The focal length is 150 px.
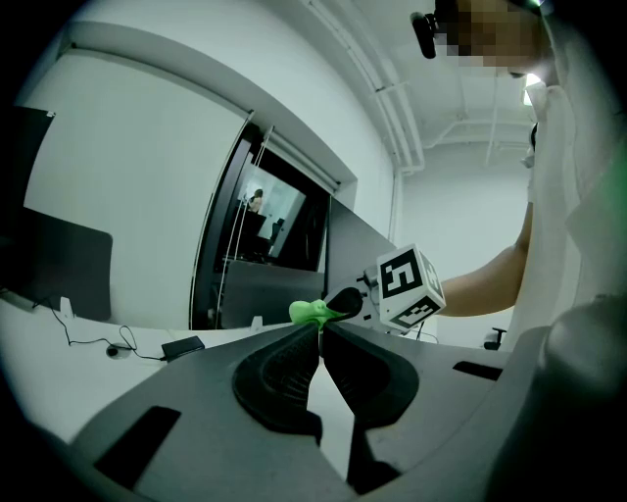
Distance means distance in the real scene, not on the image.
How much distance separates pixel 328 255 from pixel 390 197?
2.004 metres

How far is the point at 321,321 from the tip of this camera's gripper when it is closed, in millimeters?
127

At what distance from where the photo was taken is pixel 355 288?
0.792ft

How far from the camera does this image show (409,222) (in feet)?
6.526

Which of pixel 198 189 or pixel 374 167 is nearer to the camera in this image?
pixel 198 189

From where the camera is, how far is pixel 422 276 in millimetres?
133

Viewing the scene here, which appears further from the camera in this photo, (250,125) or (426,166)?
(426,166)

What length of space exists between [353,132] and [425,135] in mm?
1599

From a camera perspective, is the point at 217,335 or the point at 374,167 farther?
the point at 374,167

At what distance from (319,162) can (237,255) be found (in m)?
0.842

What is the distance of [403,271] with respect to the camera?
159 mm

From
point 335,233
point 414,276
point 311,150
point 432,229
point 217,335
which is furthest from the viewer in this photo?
point 432,229

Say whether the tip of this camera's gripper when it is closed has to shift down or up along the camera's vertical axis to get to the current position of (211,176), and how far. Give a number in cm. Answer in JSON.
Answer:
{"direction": "up", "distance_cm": 37.2}

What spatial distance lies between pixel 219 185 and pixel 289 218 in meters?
0.496

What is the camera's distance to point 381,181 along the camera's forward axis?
5.159ft

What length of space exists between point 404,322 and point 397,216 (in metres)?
2.115

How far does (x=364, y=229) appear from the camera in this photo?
0.460m

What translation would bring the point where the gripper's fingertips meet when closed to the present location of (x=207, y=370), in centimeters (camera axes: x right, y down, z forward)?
(-5.2, -0.5, -6.8)

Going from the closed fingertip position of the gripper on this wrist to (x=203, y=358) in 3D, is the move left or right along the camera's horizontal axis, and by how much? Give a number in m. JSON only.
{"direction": "left", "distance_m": 0.060}

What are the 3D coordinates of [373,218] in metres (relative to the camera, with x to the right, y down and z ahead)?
(0.575, -0.325, 1.424)

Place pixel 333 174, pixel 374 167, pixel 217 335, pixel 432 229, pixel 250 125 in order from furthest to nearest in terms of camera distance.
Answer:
pixel 432 229 > pixel 374 167 > pixel 333 174 > pixel 250 125 > pixel 217 335

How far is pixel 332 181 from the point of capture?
116.5 cm

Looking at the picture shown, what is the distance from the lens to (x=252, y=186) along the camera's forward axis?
2.558 feet

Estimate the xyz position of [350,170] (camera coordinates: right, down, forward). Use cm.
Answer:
(25.3, -61.0, 103.0)

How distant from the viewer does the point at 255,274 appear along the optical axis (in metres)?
0.496

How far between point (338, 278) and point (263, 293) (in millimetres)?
327

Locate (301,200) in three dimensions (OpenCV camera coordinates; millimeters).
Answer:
(-117, -374, 1073)
